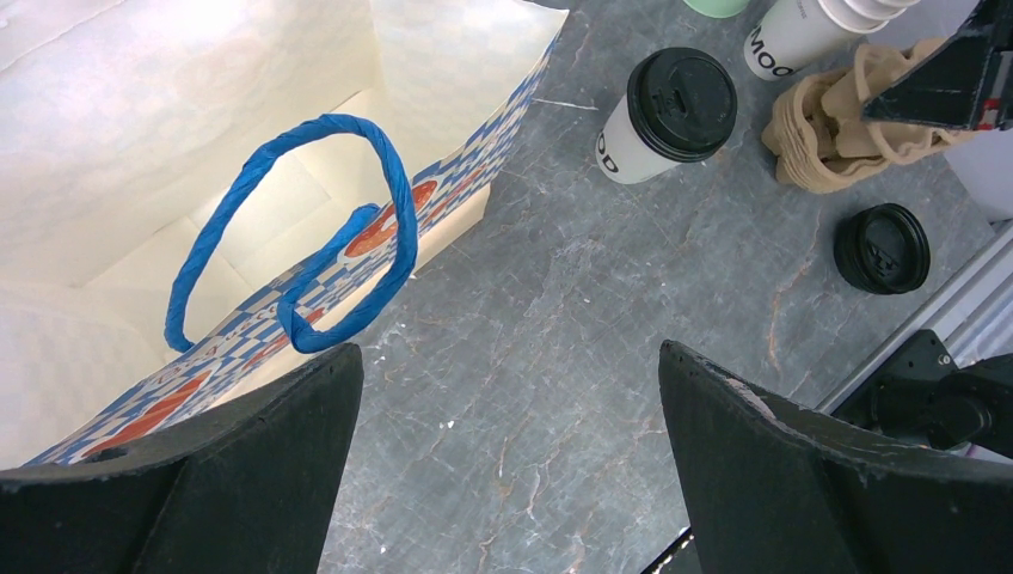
farther from lens, the bag seen at <153, 86> or the black lid seen at <680, 89>: the black lid
gripper opening for the black lid seen at <680, 89>: 3.4 inches
the bag seen at <153, 86> ↔ the blue handle seen at <311, 341> distance: 8.3 inches
